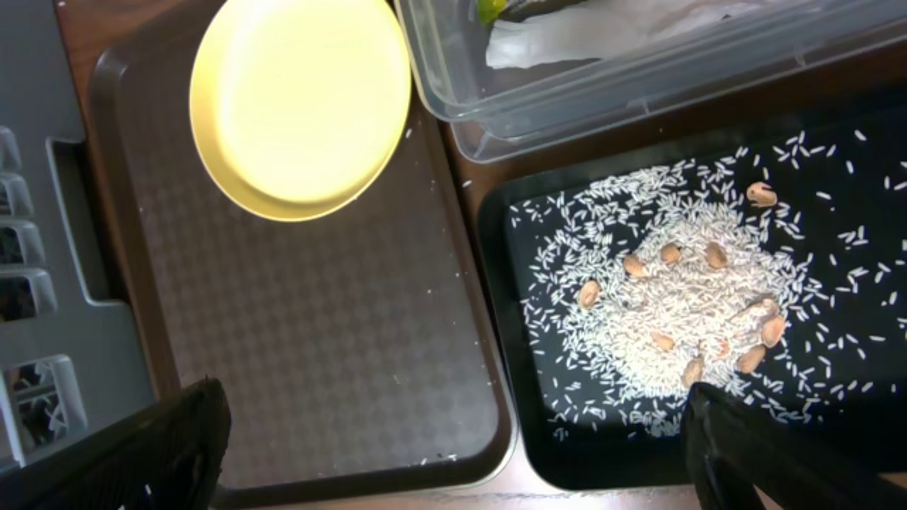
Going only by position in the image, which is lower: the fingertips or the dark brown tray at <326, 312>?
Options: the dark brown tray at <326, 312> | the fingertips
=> the fingertips
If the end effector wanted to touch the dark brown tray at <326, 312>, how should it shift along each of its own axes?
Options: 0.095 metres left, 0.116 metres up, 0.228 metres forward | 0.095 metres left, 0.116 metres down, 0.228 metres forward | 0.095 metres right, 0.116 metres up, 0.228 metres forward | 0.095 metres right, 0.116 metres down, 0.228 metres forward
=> 0.095 metres left, 0.116 metres down, 0.228 metres forward
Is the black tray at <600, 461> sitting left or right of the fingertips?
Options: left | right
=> right
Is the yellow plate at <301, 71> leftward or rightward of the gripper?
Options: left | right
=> left
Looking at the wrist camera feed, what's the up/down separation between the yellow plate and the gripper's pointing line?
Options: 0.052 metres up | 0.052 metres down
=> 0.052 metres up
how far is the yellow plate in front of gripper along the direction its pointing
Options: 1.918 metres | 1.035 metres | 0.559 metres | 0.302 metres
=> 0.302 metres
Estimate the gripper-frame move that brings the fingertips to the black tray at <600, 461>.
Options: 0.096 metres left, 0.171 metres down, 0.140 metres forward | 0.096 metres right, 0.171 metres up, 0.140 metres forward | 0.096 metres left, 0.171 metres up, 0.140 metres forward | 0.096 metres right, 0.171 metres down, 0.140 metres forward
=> 0.096 metres right, 0.171 metres down, 0.140 metres forward
